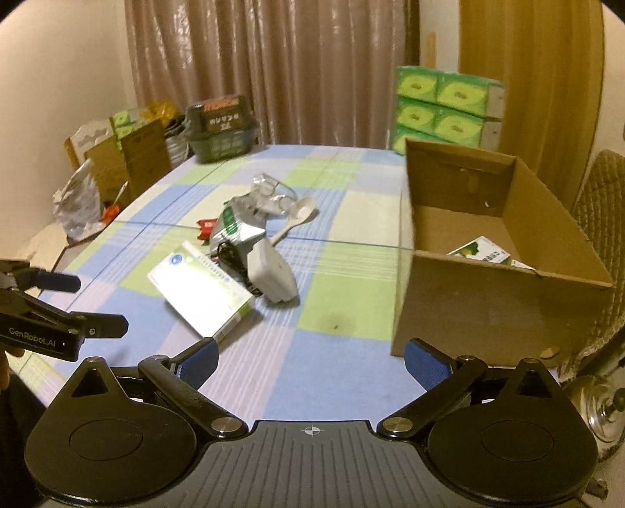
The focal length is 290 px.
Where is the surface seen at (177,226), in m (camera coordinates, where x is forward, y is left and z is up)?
(0.486, 0.239, 0.080)

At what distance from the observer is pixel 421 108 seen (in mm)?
566

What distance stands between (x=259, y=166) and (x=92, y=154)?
3.057ft

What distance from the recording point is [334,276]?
1.214 ft

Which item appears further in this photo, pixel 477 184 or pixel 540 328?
pixel 477 184

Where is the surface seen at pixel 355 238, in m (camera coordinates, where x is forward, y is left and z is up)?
(0.428, -0.065, 0.049)

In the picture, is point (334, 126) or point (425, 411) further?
point (334, 126)

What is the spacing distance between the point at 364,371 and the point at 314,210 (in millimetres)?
308

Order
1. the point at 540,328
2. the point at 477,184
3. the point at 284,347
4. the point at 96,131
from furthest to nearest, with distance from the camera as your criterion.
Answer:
1. the point at 96,131
2. the point at 477,184
3. the point at 284,347
4. the point at 540,328

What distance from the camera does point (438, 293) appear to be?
0.209 meters

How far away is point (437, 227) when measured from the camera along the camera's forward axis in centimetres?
43.8

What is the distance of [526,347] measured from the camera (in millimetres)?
218

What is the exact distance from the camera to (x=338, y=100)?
1.349 meters

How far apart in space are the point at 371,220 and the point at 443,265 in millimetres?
283

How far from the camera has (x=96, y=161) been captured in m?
0.975

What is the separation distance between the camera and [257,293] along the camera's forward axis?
350 mm

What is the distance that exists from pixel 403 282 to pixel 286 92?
1479 millimetres

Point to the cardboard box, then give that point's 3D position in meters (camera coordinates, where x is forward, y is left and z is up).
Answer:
[504,297], at (0.192, -0.151, -0.020)
